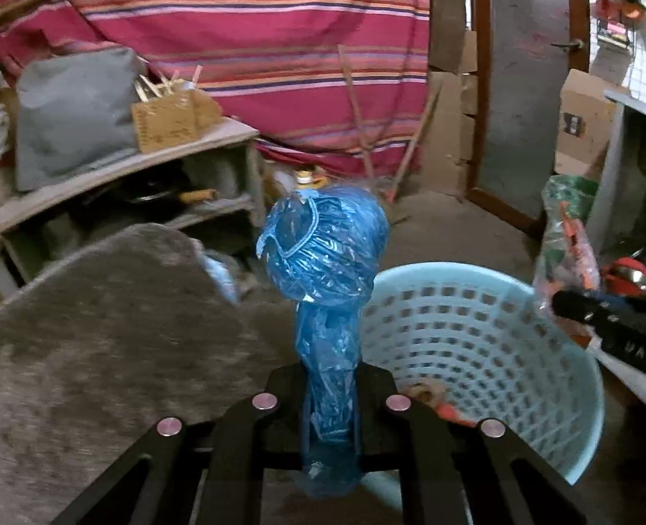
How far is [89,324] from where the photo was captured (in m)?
0.26

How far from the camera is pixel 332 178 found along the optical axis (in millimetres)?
1329

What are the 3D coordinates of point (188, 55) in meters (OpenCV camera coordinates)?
(-0.452, -0.693, 0.783)

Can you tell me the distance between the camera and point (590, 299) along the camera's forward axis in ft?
0.46

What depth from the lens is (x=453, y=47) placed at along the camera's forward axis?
1174mm

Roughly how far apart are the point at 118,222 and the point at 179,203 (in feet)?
0.79

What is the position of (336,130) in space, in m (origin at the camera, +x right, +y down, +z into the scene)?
(0.057, -0.559, 1.224)

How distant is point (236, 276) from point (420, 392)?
2.549 ft

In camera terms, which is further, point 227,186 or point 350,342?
point 227,186

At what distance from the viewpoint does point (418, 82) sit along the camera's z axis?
4.194 ft

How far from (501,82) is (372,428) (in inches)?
62.71

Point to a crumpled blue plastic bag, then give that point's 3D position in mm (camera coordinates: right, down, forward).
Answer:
(324, 269), at (0, 2, 98)

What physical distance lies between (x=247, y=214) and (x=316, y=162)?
53.9 centimetres

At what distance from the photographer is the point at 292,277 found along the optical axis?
3.99 inches

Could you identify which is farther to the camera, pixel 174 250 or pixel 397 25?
pixel 397 25

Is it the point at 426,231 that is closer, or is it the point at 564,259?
the point at 564,259

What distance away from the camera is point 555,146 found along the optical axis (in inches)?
38.71

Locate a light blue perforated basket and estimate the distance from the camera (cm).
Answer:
(480, 329), 31.6 cm

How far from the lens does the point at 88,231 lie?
72.5 centimetres

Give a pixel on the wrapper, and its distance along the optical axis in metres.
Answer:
(566, 254), 0.165 metres
